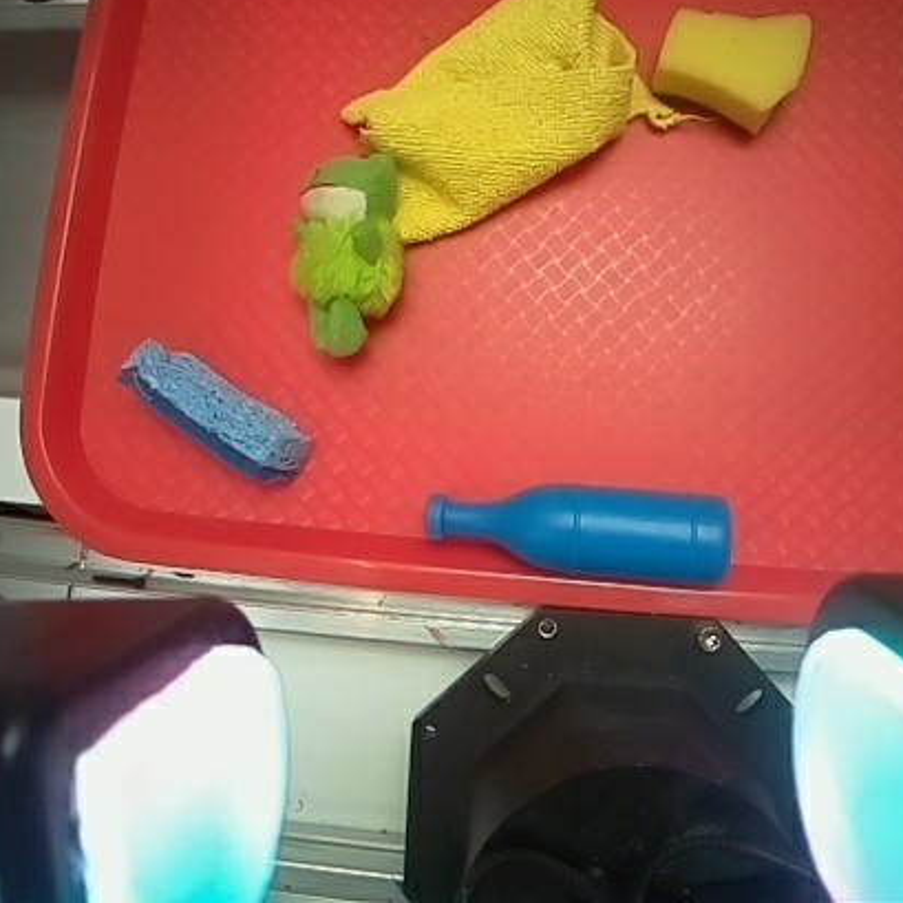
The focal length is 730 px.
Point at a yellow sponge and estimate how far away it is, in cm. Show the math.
Position in the image: (731, 65)
Endpoints: (667, 29), (799, 82)
Size in the image = sqrt((799 - 667)^2 + (82 - 29)^2) = 142 px
Actual size ≈ 5.6 cm
Distance from the camera = focal length * actual size / size in the image = 730 * 5.6 / 142 = 28.8 cm
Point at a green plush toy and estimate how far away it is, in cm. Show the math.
Position in the image: (347, 252)
Endpoints: (347, 157), (347, 356)
Size in the image = 356 - 157 = 199 px
Actual size ≈ 7.7 cm
Distance from the camera = focal length * actual size / size in the image = 730 * 7.7 / 199 = 28.2 cm
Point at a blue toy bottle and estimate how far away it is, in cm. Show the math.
Position in the image: (590, 530)
Endpoints: (426, 518), (732, 544)
Size in the image = sqrt((732 - 426)^2 + (544 - 518)^2) = 307 px
Actual size ≈ 11.3 cm
Distance from the camera = focal length * actual size / size in the image = 730 * 11.3 / 307 = 26.9 cm
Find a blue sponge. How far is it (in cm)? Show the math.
Position in the image: (215, 409)
Endpoints: (131, 358), (299, 468)
Size in the image = sqrt((299 - 131)^2 + (468 - 358)^2) = 201 px
Actual size ≈ 7.9 cm
Distance from the camera = focal length * actual size / size in the image = 730 * 7.9 / 201 = 28.7 cm
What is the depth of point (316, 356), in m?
0.299
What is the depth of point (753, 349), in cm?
29.4
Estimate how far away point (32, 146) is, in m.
0.320
